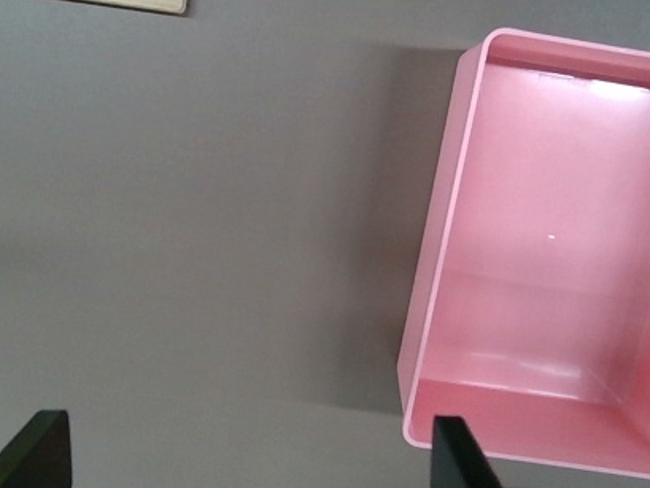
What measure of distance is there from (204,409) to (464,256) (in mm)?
283

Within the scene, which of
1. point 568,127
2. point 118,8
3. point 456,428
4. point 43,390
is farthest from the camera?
point 43,390

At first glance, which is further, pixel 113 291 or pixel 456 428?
pixel 113 291

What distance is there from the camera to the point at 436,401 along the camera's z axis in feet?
1.828

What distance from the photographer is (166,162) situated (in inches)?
20.87

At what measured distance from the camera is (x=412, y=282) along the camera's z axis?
0.567 meters

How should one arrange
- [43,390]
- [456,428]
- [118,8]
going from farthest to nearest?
1. [43,390]
2. [118,8]
3. [456,428]

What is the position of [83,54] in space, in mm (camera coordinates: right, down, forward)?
(-205, -161, 503)

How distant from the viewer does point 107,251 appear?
548mm

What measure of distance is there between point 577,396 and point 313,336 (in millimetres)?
257

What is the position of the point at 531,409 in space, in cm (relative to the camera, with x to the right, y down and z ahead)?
(18.5, 14.8, 57.1)

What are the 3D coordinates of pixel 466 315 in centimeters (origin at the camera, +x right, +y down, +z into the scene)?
(12.9, 6.5, 57.6)

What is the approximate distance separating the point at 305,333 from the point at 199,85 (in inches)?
9.56

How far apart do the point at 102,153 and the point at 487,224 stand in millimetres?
346

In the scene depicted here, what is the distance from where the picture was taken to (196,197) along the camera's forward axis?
1.769 ft

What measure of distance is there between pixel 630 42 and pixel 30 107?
51.7 cm

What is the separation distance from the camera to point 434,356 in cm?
58.5

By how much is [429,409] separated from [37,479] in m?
0.447

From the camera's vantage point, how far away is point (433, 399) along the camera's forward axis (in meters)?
0.559

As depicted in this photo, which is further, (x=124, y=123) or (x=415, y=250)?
(x=415, y=250)

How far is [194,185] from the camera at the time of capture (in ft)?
1.759

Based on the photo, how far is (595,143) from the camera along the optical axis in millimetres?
541
